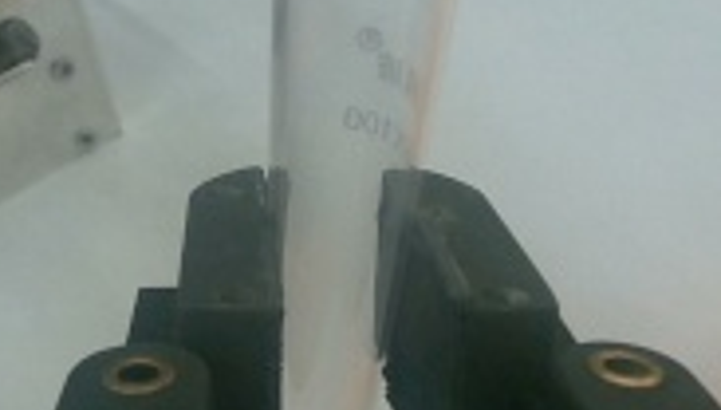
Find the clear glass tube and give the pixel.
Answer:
(360, 96)

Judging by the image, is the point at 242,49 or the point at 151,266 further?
the point at 242,49

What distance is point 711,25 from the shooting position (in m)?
0.340

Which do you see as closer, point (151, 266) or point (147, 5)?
point (151, 266)

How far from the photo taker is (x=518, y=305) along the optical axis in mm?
80

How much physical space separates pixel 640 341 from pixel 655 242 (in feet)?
0.122

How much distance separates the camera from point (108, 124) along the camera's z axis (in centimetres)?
30.2

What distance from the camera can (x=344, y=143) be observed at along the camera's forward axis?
8.3cm

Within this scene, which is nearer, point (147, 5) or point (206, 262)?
point (206, 262)

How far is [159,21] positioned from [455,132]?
140mm

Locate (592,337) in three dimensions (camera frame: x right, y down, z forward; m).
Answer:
(0.063, 0.037, 0.242)

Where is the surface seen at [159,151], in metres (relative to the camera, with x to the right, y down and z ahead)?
(-0.072, -0.019, 0.303)

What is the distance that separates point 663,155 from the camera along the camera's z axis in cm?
29.2

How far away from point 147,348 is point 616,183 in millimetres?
232

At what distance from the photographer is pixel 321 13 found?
77 mm

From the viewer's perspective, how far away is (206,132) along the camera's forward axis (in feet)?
1.014

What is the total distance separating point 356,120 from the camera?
82 millimetres
